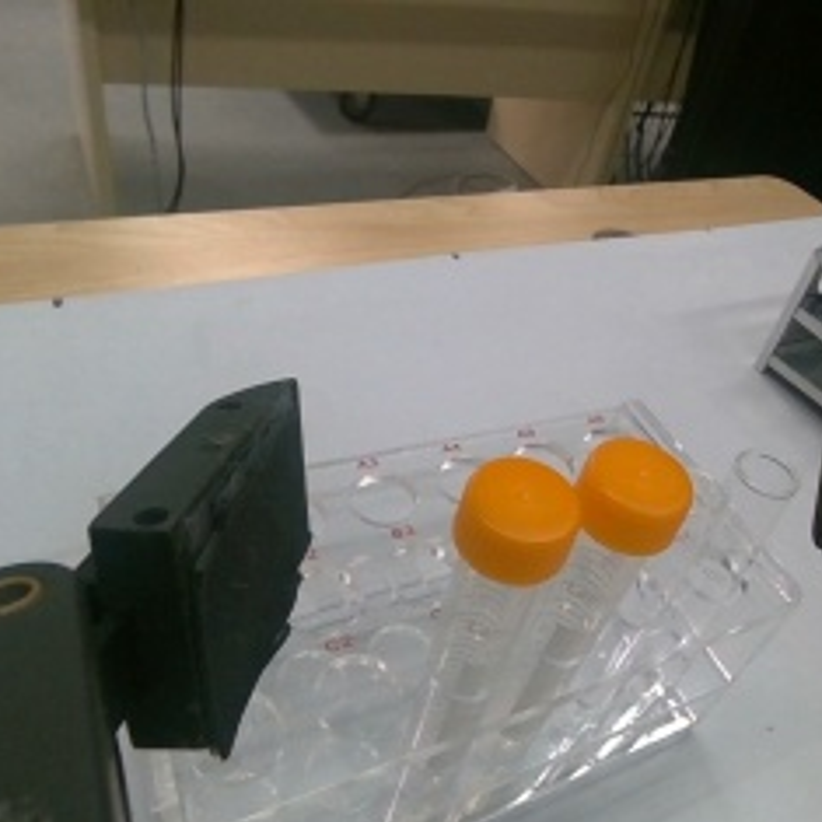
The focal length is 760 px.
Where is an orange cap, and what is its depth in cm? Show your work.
Pixel: (519, 501)
Edge pixels: (495, 580), (539, 462)
Apparent size = sqrt((539 - 495)^2 + (580 - 462)^2) = 126 px
Physical size: about 2.2 cm
Depth = focal length * physical size / apparent size = 760 * 2.2 / 126 = 13.3 cm
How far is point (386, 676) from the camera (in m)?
0.16
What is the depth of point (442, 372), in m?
0.35
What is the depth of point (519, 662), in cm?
15.9
